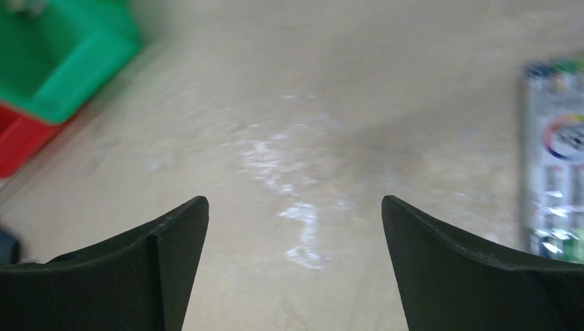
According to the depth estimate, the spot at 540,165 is 180 millimetres from the camera.
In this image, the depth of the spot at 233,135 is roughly 251 millimetres.
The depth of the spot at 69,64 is 237 millimetres.
